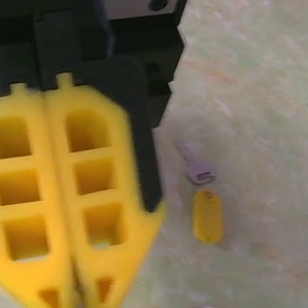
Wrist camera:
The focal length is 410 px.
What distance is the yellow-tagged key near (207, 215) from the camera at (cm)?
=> Around 34.4 centimetres.
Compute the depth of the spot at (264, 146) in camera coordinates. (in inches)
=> Somewhere near 15.9 inches.
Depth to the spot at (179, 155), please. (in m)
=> Roughly 0.384 metres.
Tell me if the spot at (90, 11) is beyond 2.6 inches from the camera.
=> yes
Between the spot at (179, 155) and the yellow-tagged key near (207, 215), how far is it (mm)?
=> Close to 67 millimetres.
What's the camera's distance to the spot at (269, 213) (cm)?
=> Around 35.6 centimetres.
